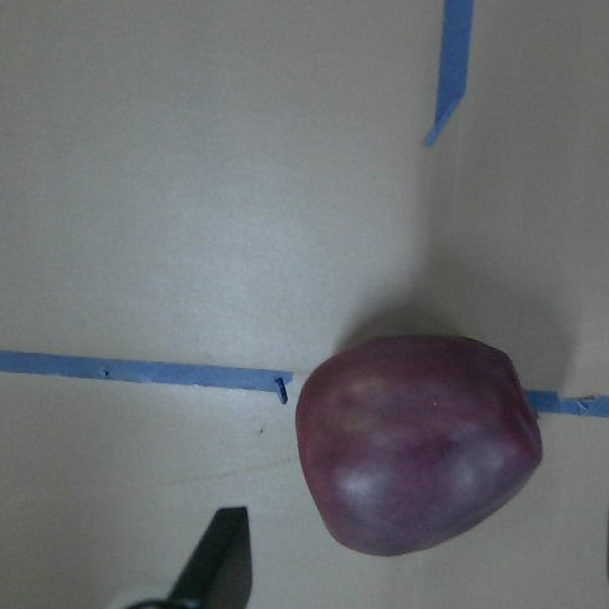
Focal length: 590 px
the maroon apple observed depth:
198 millimeters.
the maroon apple vertical misalignment, end effector frame:
Up 10 millimeters.
